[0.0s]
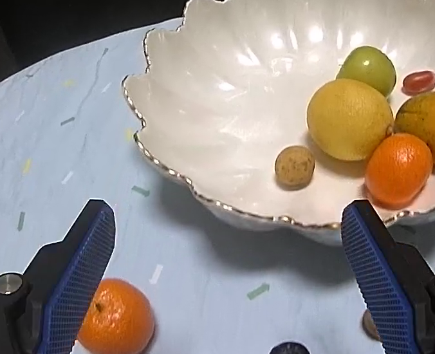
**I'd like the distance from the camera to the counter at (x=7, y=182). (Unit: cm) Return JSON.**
{"result_cm": 30.8}

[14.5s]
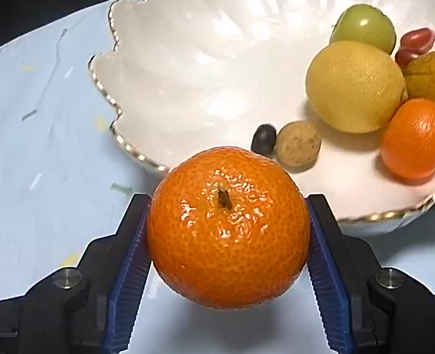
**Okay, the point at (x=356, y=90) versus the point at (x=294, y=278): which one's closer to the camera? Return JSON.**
{"result": "point at (x=294, y=278)"}

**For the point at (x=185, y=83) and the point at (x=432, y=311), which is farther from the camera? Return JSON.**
{"result": "point at (x=185, y=83)"}

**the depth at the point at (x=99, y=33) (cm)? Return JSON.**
{"result_cm": 35.0}

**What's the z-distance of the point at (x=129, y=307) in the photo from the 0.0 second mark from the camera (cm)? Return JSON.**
{"result_cm": 20.1}

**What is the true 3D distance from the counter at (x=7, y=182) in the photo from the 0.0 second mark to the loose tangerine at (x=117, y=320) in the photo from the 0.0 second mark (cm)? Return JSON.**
{"result_cm": 18.3}

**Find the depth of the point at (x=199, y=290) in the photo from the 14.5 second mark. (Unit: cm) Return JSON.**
{"result_cm": 9.8}

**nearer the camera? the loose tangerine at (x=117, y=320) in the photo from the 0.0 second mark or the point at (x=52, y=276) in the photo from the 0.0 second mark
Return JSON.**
{"result": "point at (x=52, y=276) in the photo from the 0.0 second mark"}

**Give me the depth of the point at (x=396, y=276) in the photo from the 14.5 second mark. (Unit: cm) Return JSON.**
{"result_cm": 7.9}

